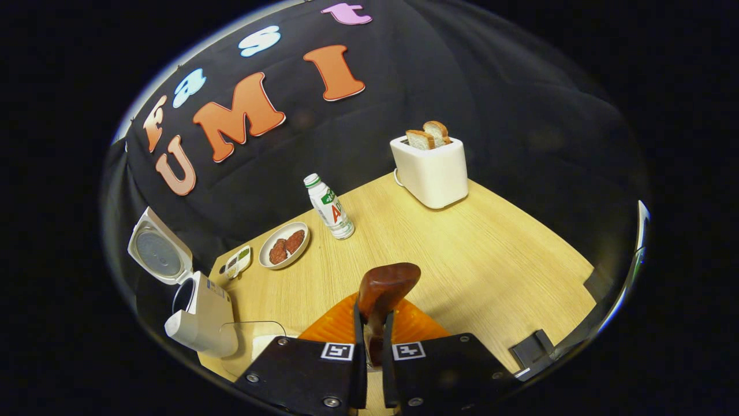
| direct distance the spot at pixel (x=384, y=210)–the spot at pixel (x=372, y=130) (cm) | 38.0 |
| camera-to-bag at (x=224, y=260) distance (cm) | not found |
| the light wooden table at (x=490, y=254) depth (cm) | 27.4 |
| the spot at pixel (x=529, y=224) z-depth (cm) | 27.6 |
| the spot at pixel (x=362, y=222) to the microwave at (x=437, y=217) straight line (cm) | not visible |
